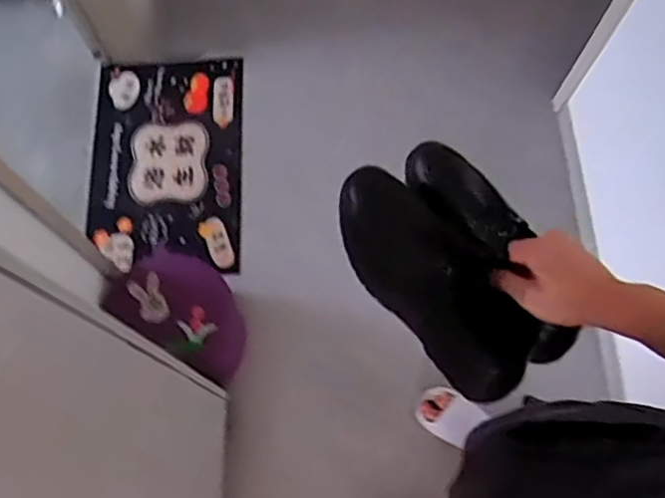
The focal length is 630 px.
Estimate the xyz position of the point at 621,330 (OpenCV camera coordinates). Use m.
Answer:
(0.259, 0.073, 0.573)

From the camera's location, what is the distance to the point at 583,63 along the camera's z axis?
1.744 meters

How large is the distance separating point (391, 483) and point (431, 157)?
1.202 metres

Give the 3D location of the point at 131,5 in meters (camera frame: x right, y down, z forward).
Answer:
(-0.589, -0.712, 1.822)

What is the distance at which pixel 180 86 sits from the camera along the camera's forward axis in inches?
74.10

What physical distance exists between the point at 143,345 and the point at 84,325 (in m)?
0.148

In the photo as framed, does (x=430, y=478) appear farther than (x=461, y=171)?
Yes

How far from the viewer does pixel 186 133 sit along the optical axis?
1.800 meters

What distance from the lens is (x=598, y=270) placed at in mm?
586

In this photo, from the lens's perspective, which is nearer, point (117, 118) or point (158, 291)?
point (158, 291)

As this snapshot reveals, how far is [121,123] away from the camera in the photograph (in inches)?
71.49

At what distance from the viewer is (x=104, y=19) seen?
178.3 cm

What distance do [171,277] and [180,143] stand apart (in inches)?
21.50

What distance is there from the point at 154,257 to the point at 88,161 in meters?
0.598

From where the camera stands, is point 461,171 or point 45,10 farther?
point 45,10

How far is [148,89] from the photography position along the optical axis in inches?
73.81

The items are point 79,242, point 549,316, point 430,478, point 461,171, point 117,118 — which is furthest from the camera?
point 117,118

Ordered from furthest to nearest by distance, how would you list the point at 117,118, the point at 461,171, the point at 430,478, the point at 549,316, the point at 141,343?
the point at 117,118 → the point at 430,478 → the point at 141,343 → the point at 461,171 → the point at 549,316

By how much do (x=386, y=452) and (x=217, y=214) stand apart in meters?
0.797

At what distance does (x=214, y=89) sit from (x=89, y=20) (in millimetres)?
392

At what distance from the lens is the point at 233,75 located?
189.7 centimetres

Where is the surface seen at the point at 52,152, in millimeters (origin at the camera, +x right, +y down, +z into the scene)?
(-896, -307, 1984)

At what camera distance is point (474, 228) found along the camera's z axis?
0.677 m
